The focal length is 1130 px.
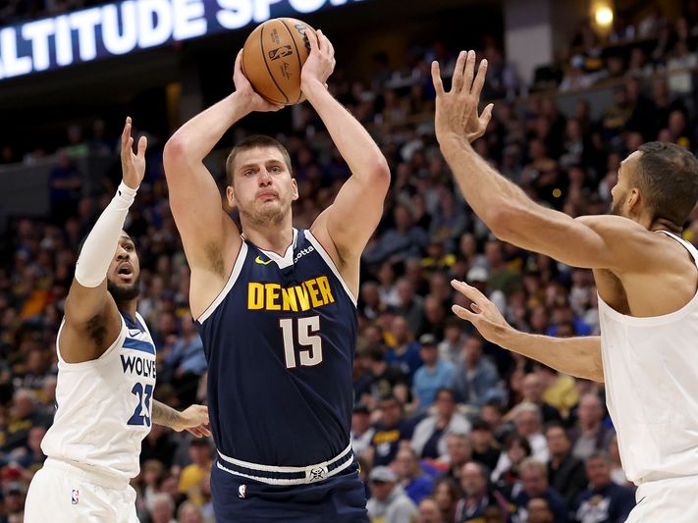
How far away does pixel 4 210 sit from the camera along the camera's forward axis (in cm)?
2231

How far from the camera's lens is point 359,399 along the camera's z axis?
1167 cm

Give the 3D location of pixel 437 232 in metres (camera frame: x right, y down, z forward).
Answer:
(1.12, -0.37, 14.30)

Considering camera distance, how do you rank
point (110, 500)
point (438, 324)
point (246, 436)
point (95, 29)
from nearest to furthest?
point (246, 436) < point (110, 500) < point (438, 324) < point (95, 29)

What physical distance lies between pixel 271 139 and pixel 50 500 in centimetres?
215

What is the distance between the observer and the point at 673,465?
395 centimetres

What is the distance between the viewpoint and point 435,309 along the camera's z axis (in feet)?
40.1

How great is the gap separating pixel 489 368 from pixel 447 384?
17.6 inches

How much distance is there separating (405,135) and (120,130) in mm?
10049

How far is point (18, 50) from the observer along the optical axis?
1985 cm

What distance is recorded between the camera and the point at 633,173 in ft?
14.0

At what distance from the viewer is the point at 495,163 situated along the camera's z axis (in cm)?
1513

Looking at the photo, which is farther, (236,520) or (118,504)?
(118,504)

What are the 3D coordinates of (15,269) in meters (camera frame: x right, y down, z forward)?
(-5.90, 0.14, 20.03)

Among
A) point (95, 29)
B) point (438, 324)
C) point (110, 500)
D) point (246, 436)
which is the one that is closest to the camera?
point (246, 436)

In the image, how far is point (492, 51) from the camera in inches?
691

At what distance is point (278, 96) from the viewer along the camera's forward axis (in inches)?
194

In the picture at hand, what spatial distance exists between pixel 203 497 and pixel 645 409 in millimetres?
7387

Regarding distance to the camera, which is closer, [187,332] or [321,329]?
[321,329]

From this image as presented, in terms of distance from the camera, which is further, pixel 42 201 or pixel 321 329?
pixel 42 201

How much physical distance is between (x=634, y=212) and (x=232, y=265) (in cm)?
161

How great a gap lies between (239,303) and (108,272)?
148 cm

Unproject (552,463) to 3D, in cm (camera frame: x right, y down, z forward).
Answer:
(166, 165, 920)
